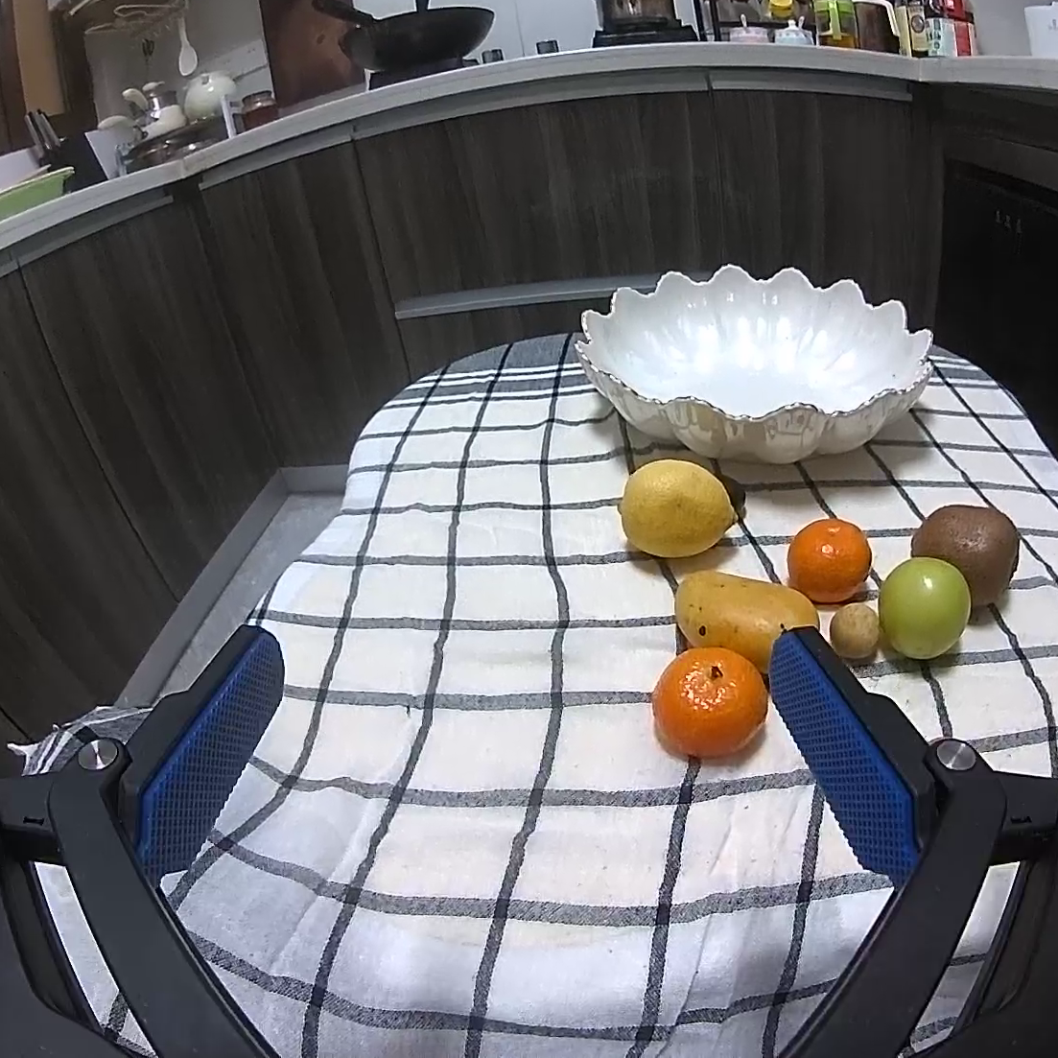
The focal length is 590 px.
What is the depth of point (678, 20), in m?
0.89
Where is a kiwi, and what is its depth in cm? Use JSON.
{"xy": [977, 540], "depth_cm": 23.1}
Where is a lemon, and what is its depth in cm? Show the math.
Location: (674, 509)
Opposite edges: (620, 521), (727, 494)
Span in the image = √((727 - 620)² + (521 - 494)²) = 110 px
Physical span ≈ 6.1 cm
Depth = focal length · physical span / span in the image = 590 · 6.1 / 110 = 32.7 cm
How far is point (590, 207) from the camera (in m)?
0.90
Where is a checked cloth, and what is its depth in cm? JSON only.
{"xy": [461, 848], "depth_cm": 19.9}
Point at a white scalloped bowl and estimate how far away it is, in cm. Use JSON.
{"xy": [738, 367], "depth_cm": 50.7}
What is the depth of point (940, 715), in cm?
20.3
